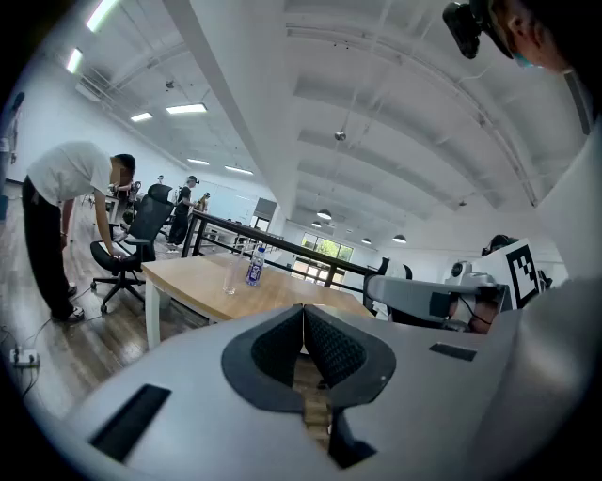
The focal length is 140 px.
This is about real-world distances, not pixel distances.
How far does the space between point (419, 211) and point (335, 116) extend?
4.760 m

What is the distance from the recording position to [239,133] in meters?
1.616

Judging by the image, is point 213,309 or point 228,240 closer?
point 213,309

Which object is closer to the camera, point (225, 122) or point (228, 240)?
point (225, 122)

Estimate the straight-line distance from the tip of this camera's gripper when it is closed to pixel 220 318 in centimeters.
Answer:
47.1

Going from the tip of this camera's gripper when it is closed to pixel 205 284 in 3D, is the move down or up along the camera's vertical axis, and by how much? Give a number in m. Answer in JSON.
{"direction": "down", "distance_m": 0.146}

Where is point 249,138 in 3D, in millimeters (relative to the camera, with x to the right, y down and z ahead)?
(-747, -1433, 1699)

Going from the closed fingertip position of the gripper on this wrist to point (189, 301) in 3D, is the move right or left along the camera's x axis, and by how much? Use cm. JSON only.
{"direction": "left", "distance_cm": 41.7}

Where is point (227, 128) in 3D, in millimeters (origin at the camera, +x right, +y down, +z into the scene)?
(-2186, -3239, 3217)

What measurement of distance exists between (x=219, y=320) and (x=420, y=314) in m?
0.546

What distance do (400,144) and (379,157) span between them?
2.423 feet

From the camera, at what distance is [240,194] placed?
5.572 m

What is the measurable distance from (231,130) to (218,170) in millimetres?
2724

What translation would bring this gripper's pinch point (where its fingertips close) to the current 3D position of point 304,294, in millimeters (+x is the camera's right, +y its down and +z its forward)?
(4, 306, 776)

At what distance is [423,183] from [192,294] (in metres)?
5.437

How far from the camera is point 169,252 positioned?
2.387 metres

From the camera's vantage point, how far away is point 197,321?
1149 mm

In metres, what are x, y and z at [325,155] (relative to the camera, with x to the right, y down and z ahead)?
(0.701, -2.523, 3.871)

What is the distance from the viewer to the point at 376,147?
2.983 m

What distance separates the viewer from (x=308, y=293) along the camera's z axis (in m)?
0.930

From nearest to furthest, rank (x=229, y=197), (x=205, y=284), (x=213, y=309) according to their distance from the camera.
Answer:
(x=213, y=309)
(x=205, y=284)
(x=229, y=197)

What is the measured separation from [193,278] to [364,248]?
730.8cm

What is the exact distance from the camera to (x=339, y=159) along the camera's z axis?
384.1 centimetres

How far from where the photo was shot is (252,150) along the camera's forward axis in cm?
203.4

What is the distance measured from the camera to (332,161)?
4.038 m

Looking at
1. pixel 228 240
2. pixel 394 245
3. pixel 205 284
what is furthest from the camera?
pixel 394 245

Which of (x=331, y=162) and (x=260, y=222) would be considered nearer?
(x=331, y=162)
